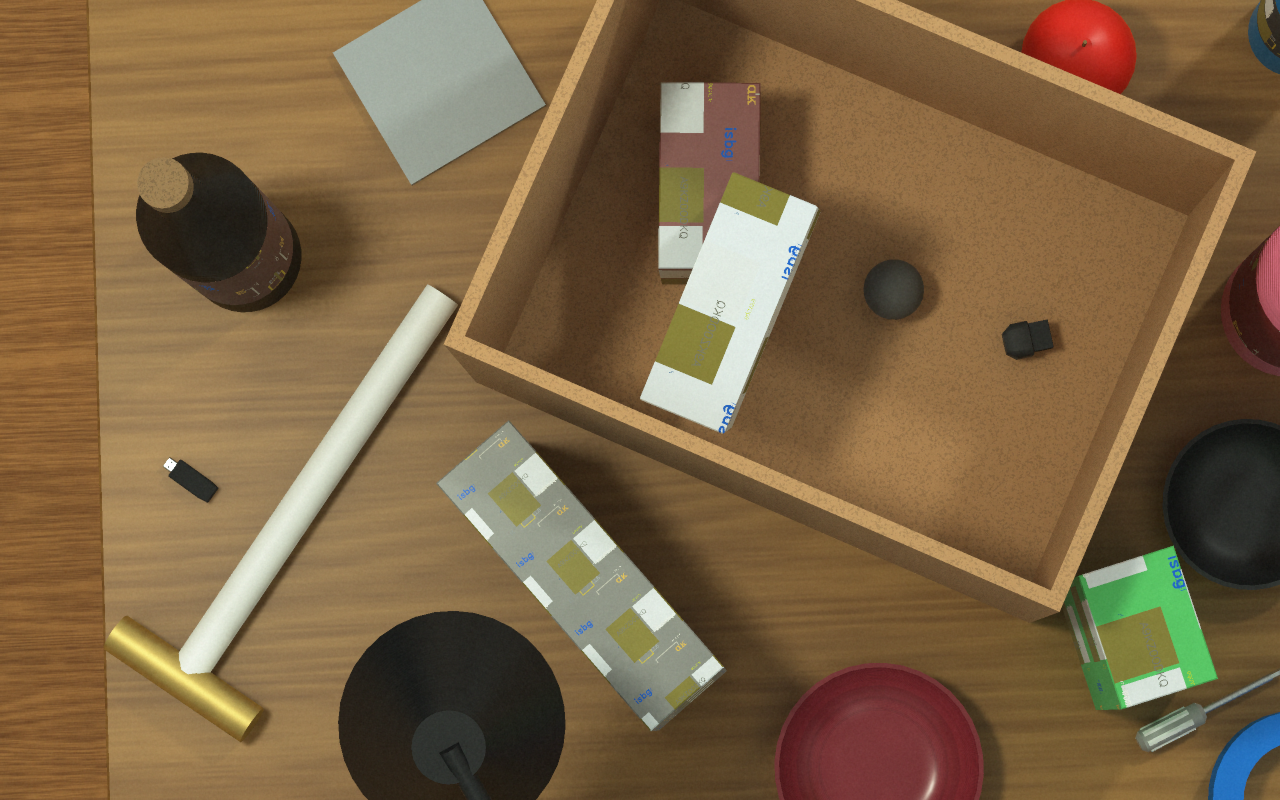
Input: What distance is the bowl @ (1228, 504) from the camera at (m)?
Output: ~2.14 m.
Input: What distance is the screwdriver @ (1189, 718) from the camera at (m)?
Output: ~2.12 m.
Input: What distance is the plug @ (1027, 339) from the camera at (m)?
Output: ~2.14 m.
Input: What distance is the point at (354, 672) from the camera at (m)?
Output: ~1.84 m.
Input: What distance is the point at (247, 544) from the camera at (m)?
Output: ~2.17 m.
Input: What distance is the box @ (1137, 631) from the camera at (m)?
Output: ~1.98 m.
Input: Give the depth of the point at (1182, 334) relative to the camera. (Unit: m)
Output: ~2.16 m.
